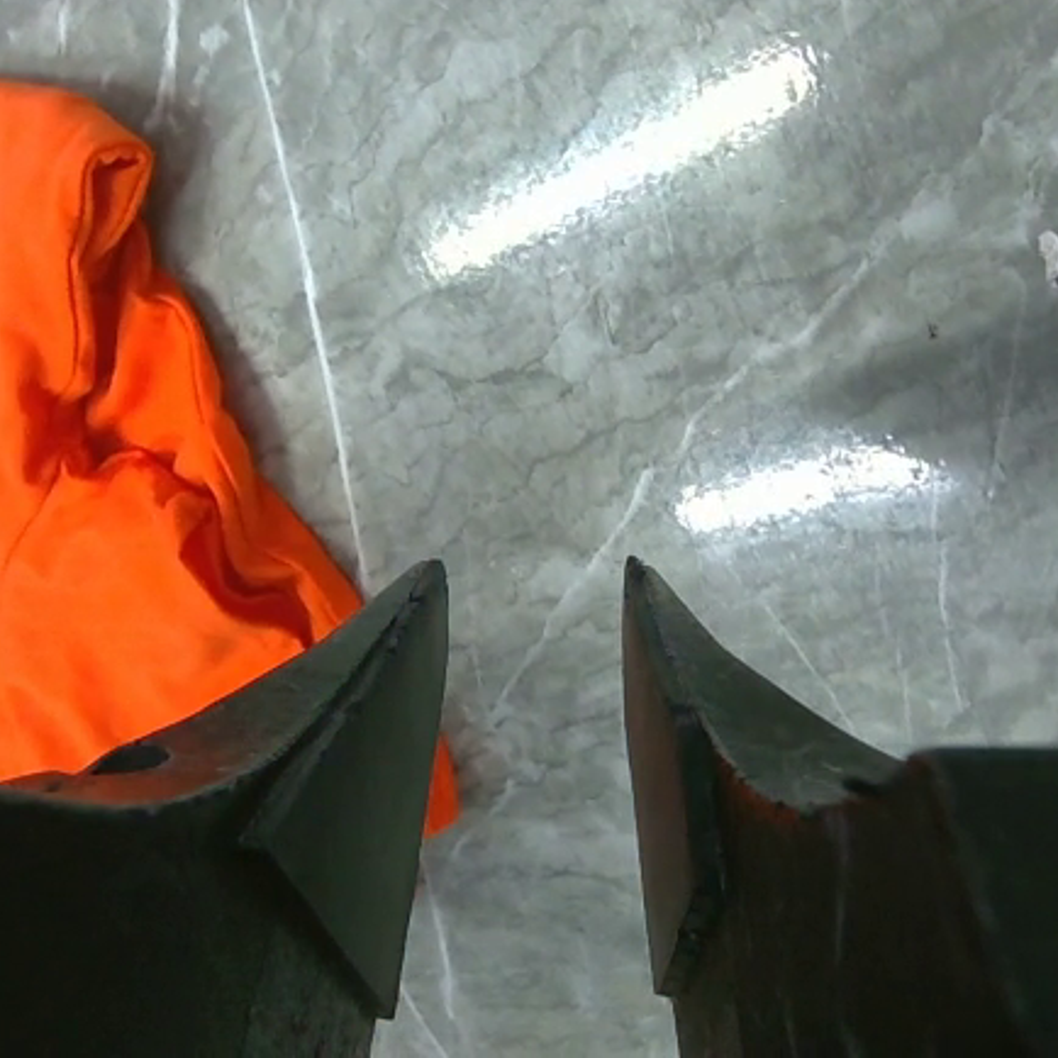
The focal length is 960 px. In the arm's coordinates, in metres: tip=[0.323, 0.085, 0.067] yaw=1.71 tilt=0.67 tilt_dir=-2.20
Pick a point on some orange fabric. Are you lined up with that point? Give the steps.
Orange fabric: at (35, 557)
Where the gripper would land, going straight down: (679, 460)
Error right in the picture ≈ -0.207 m
Error up in the picture ≈ -0.069 m
Picture right, in the arm's axes = (cos(yaw), sin(yaw)) = (cos(1.71), sin(1.71)) = (-0.139, 0.990)
Picture up, in the arm's axes = (-sin(yaw), cos(yaw)) = (-0.990, -0.139)
Move = error right * picture right + error up * picture up = -0.207 * (-0.139, 0.990) + (-0.069) * (-0.990, -0.139) = (0.097, -0.195) m
Goal = tip + move = (0.323, 0.085) + (0.097, -0.195) = (0.420, -0.110) m
Length of the move = sqrt(0.097^2 + (-0.195)^2) = 0.218 m
Lined up (within 0.02 m)? 0.218 >= 0.02, so no
